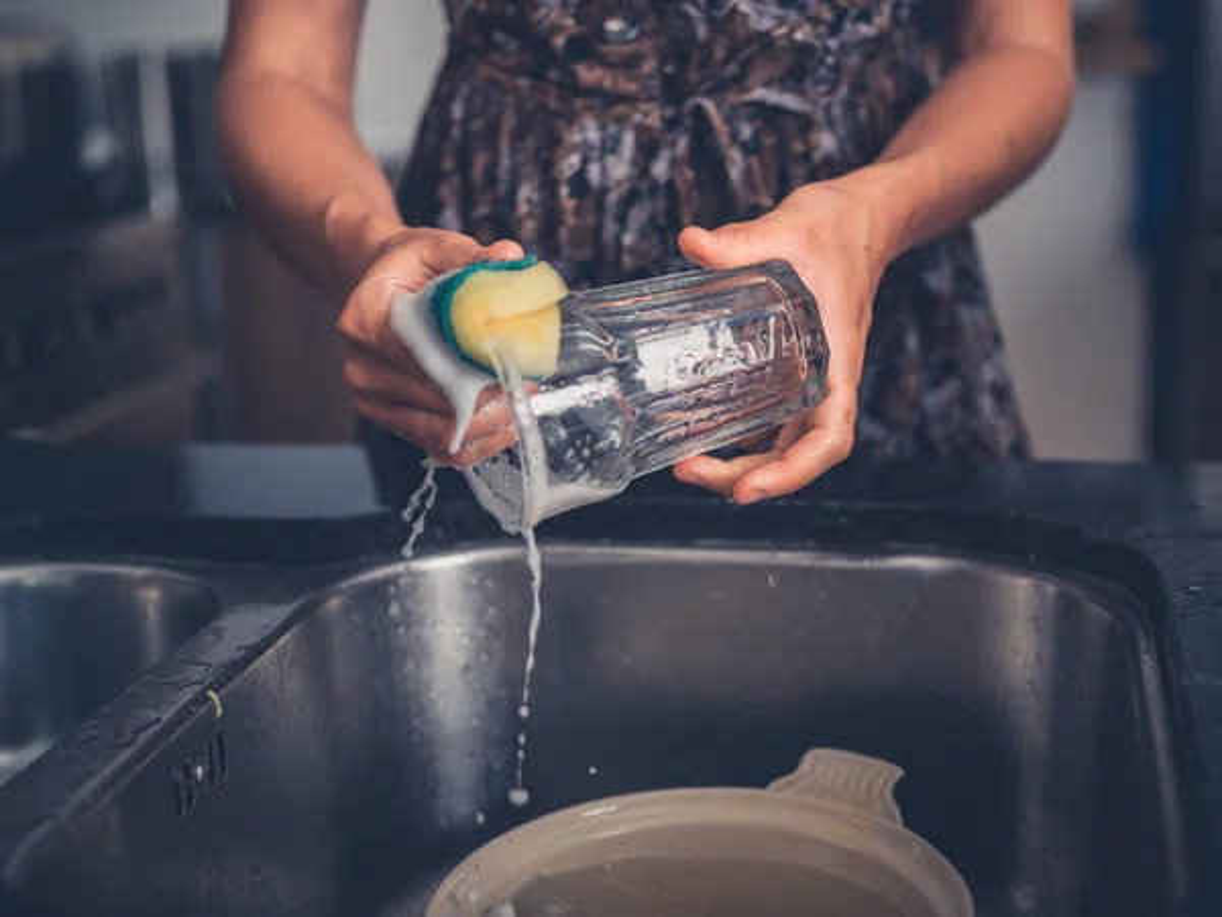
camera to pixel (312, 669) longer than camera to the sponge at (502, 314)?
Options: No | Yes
Yes
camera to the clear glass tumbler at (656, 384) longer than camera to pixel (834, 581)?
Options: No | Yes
No
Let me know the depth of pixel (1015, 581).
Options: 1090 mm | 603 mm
1090 mm
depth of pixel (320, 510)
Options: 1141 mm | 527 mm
1141 mm
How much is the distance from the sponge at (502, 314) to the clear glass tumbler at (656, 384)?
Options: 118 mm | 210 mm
118 mm
